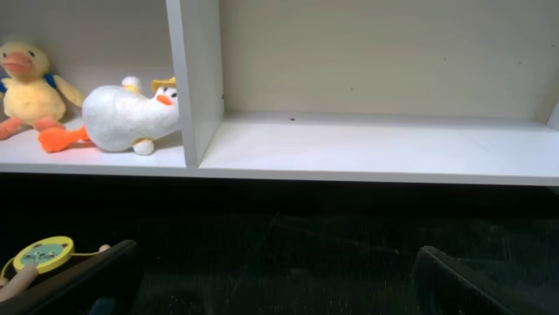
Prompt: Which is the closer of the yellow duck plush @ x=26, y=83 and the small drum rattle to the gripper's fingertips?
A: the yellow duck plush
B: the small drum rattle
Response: B: the small drum rattle

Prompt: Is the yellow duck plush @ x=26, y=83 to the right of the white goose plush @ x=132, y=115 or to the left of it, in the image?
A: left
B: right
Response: A: left

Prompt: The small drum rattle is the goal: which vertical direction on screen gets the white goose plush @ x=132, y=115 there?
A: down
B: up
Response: A: down

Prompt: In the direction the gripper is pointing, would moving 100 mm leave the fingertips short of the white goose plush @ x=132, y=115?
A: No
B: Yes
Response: B: Yes

